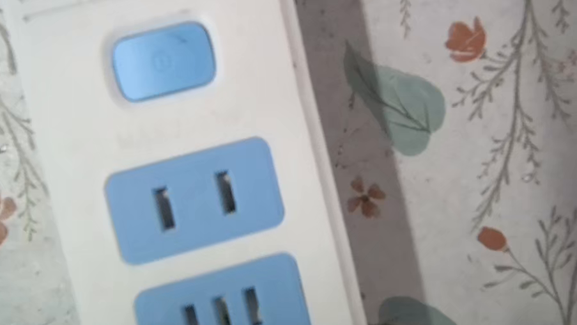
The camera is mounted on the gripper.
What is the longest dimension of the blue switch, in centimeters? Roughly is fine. 2
